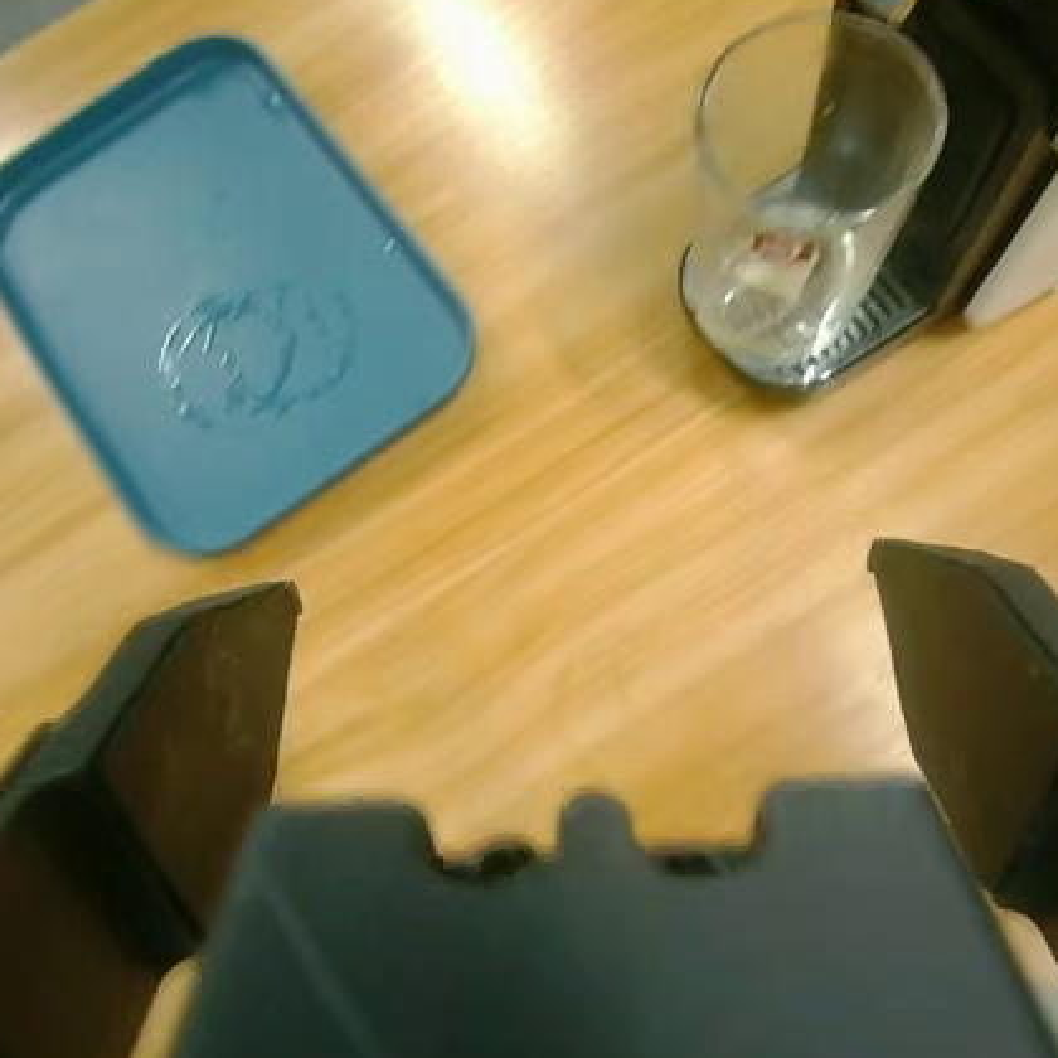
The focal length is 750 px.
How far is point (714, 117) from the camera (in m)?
0.23
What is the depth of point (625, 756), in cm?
29.5
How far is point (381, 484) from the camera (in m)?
0.32
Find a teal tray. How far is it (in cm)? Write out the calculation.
Location: (212, 288)
Edges: (62, 397), (365, 185)
Size in the image = sqrt((365 - 62)**2 + (397 - 185)**2) = 370 px
Real size ~ 16.8 cm
Distance = focal length * real size / size in the image = 750 * 16.8 / 370 = 34.1 cm
